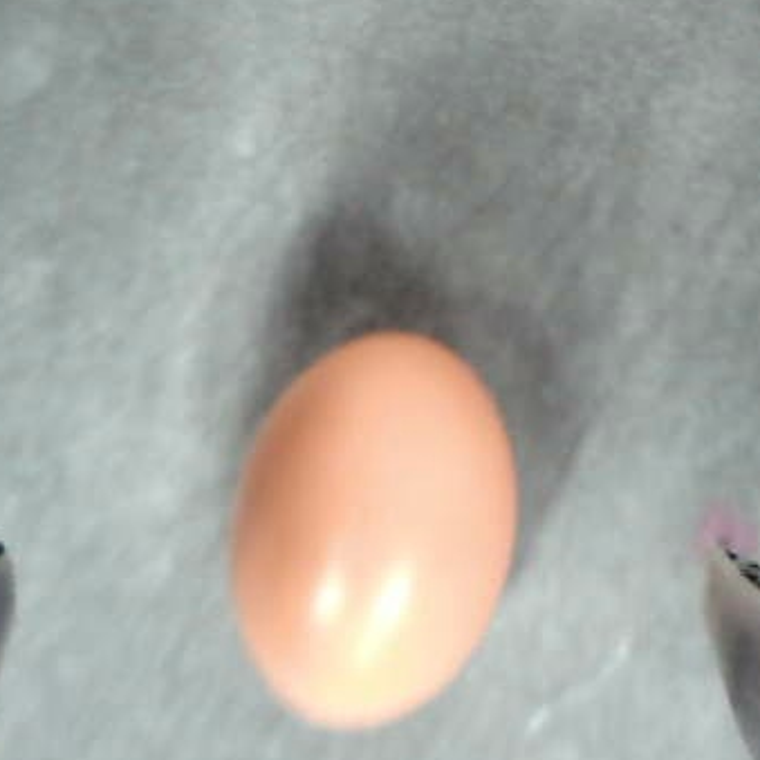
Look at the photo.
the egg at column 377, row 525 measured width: 0.04 meters
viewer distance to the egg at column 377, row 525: 0.15 meters
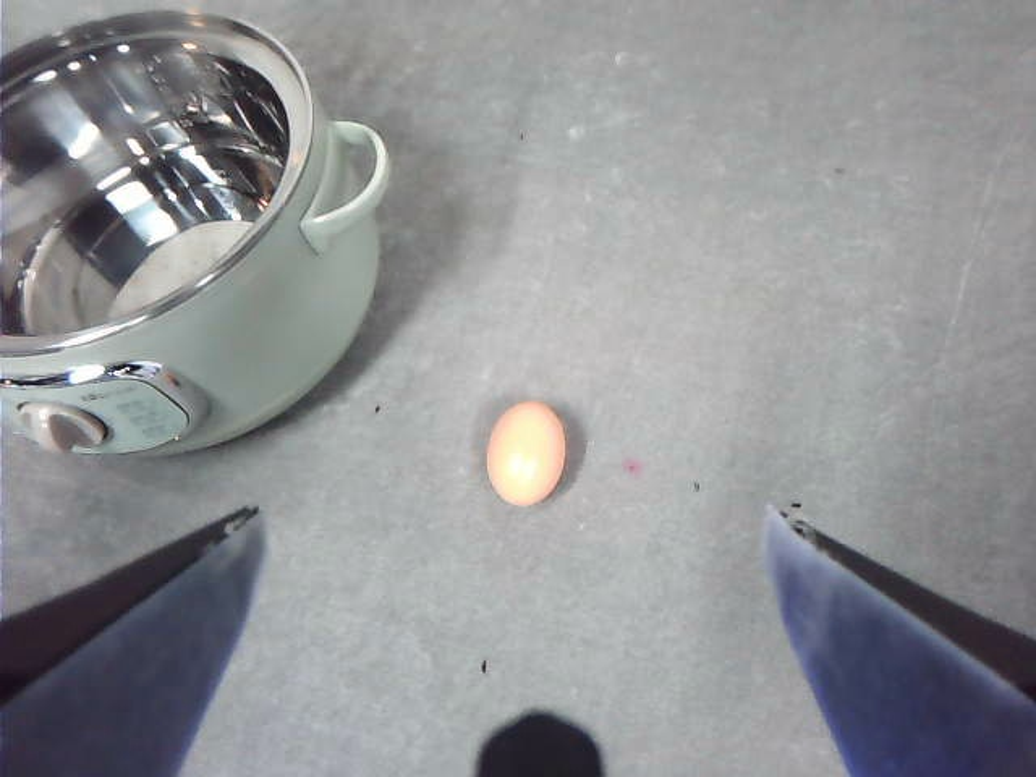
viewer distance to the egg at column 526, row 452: 0.39 meters
